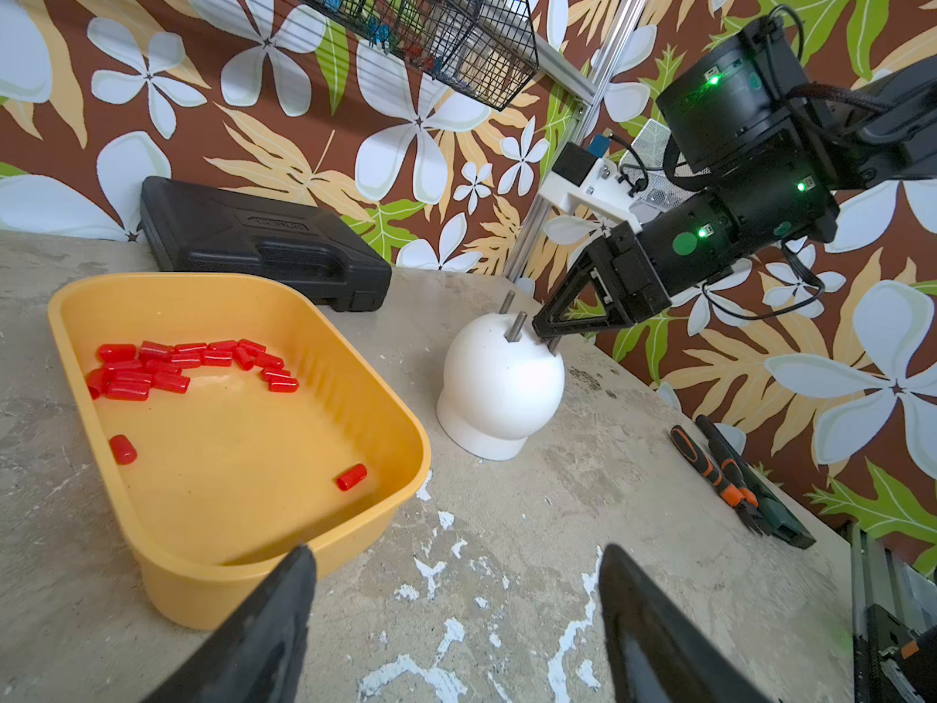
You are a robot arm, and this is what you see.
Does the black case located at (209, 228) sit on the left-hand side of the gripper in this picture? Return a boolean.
true
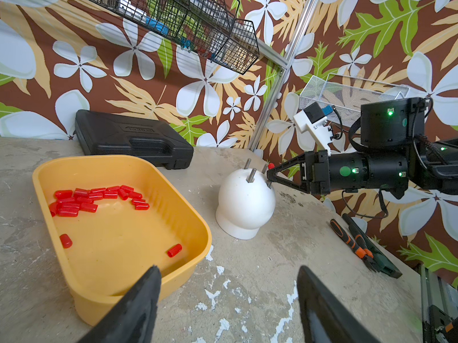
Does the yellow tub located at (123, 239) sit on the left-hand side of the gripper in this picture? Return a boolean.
true
